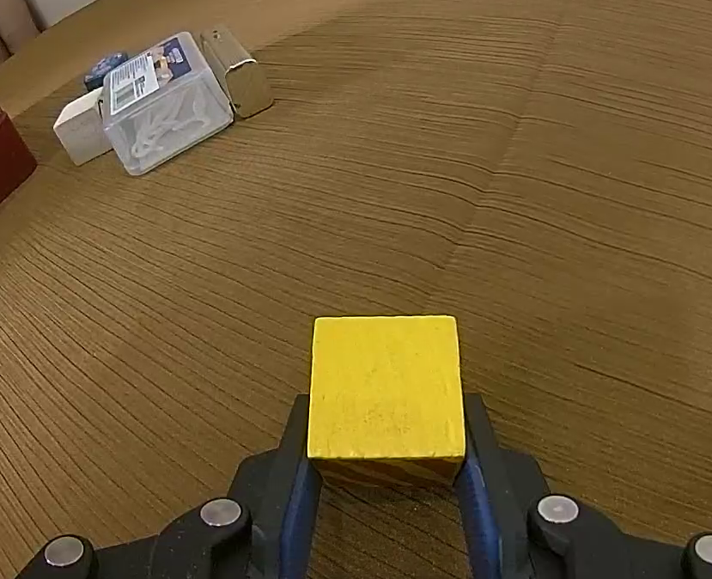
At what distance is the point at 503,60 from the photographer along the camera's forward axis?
0.736 feet

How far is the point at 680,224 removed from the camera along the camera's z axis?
0.464 feet

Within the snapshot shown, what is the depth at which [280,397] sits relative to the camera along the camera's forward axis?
14.3 cm

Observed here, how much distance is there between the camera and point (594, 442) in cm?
11.1

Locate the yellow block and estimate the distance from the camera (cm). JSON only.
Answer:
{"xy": [387, 389], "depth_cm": 10.0}

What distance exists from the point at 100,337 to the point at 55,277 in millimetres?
59

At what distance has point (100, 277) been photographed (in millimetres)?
200

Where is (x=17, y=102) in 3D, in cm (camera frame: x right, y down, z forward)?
(-33.8, -18.0, 42.1)

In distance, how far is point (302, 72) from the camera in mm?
261

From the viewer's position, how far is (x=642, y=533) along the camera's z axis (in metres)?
0.095

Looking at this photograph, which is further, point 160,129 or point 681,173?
point 160,129

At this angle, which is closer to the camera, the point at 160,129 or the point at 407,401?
the point at 407,401

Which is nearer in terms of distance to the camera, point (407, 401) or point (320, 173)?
point (407, 401)

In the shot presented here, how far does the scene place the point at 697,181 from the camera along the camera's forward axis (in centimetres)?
15.0

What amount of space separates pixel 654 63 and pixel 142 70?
0.832ft

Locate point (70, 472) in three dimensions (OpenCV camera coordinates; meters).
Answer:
(-0.091, 0.058, 0.143)

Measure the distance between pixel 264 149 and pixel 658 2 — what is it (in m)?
0.245

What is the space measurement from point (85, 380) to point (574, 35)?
0.873 feet
